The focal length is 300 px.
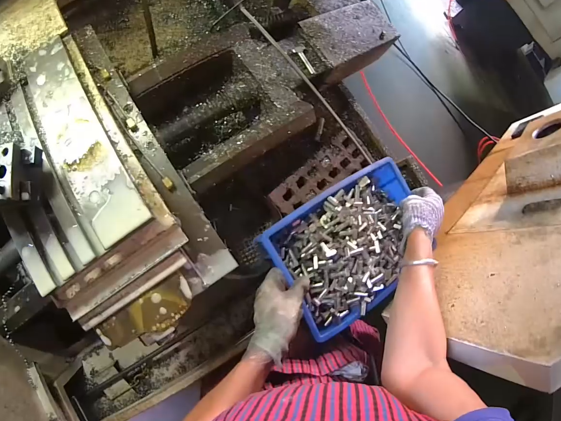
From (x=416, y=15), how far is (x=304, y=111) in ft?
7.007

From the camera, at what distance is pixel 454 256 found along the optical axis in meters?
0.508

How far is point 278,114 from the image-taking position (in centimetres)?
49.6

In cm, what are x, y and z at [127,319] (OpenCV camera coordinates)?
(-19.6, 14.3, 33.4)

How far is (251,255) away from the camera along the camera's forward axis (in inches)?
24.53

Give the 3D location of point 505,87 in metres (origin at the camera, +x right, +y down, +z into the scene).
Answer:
(1.799, -0.942, 1.711)

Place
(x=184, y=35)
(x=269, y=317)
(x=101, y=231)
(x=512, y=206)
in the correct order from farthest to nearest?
(x=184, y=35), (x=512, y=206), (x=269, y=317), (x=101, y=231)

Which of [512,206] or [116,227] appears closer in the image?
[116,227]

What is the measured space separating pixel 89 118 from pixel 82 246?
0.151m

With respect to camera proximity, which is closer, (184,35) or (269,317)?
(269,317)

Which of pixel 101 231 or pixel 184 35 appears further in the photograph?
pixel 184 35

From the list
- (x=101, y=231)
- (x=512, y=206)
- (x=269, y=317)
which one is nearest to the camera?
(x=101, y=231)

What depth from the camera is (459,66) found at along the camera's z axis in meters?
1.671

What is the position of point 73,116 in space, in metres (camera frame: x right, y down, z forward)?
(-0.248, -0.113, 0.284)

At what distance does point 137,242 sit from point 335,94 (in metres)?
0.585

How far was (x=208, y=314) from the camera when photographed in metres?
0.601

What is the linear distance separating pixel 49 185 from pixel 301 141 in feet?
1.748

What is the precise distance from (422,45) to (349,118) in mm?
1549

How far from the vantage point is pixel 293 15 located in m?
0.579

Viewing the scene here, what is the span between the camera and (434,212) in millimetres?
451

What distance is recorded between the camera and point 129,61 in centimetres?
61.1

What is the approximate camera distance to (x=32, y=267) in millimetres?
255

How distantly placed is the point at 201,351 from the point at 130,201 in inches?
16.35
